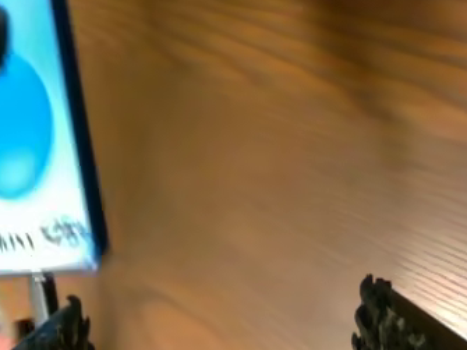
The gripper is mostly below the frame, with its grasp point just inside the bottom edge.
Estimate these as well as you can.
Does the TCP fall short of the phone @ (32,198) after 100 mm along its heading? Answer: No
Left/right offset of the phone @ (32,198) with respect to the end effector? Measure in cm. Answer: 6.4 cm to the left
